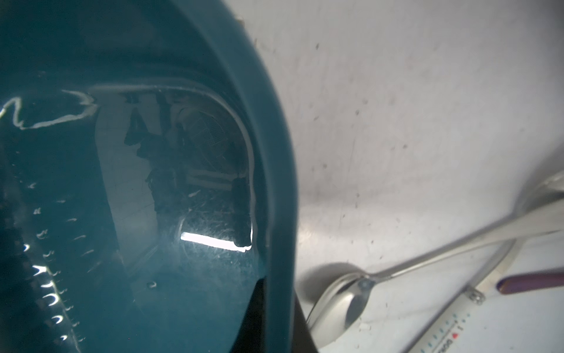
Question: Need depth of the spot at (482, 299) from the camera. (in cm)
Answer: 12.4 cm.

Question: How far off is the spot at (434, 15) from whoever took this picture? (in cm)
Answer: 8.4 cm.

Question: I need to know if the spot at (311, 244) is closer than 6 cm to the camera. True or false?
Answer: False.

